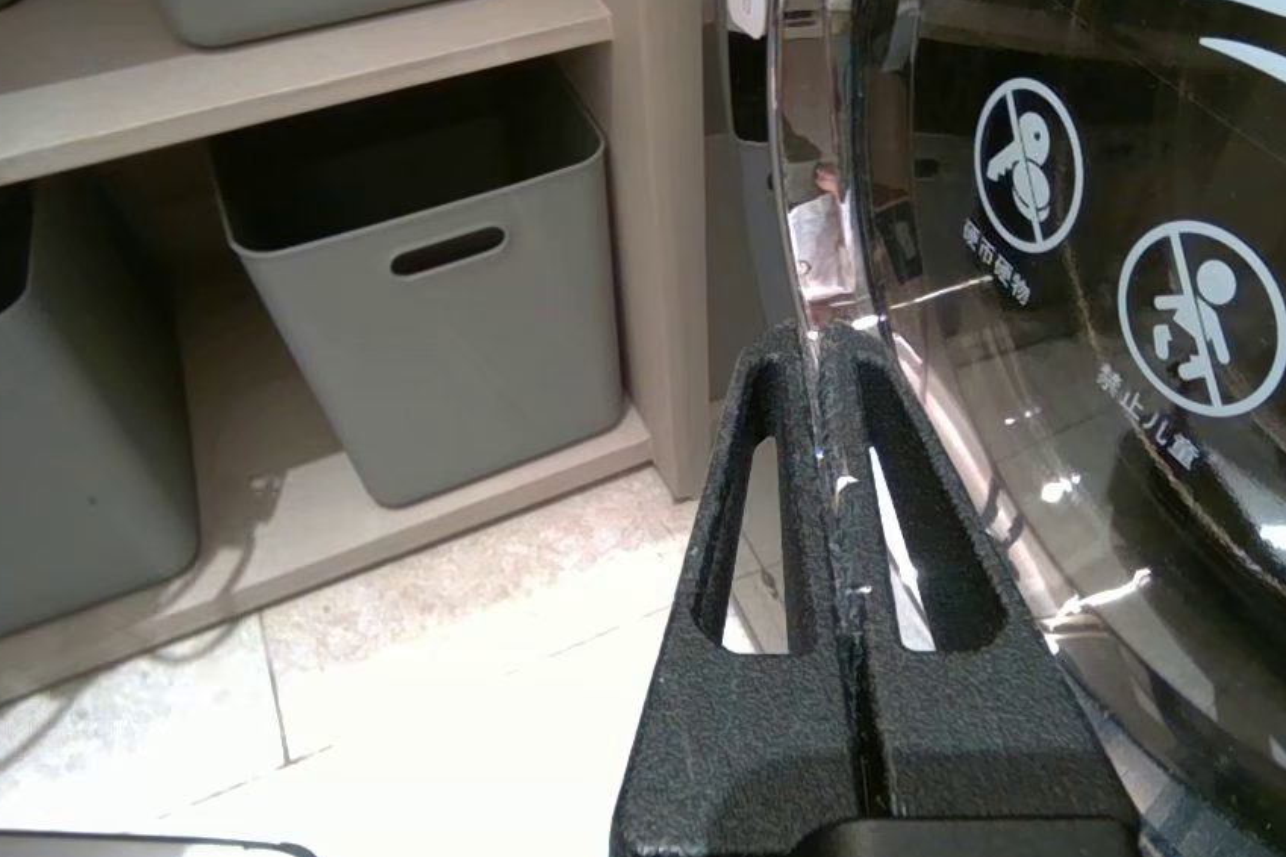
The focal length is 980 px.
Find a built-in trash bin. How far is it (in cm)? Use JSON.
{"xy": [388, 297], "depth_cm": 67.3}
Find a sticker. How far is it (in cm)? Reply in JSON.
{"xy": [1189, 347], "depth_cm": 25.2}
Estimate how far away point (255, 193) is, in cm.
77.5
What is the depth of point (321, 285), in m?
0.641
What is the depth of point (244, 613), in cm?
81.6
